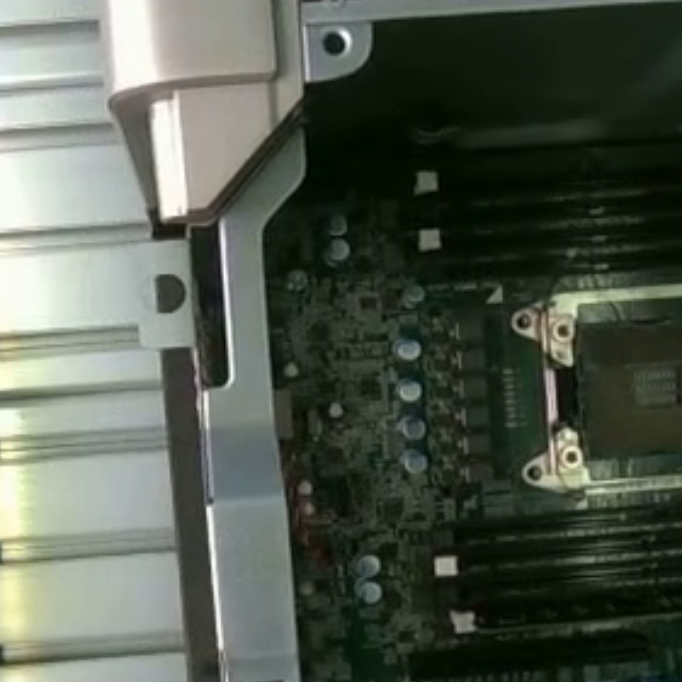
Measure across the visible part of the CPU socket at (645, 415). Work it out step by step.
Physical size ~ 7.3 cm
Endpoints: (637, 289), (650, 485)
Size in pixels = sqrt((650 - 637)**2 + (485 - 289)**2) = 196 px
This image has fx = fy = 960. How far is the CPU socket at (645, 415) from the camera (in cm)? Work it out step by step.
Depth = focal length * physical size / size in pixels = 960 * 7.3 / 196 = 35.8 cm
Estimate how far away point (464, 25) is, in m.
0.211
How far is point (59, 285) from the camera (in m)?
0.368
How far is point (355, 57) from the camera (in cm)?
20.4
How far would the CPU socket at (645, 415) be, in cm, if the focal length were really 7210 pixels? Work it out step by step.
Depth = focal length * physical size / size in pixels = 7210 * 7.3 / 196 = 268.5 cm
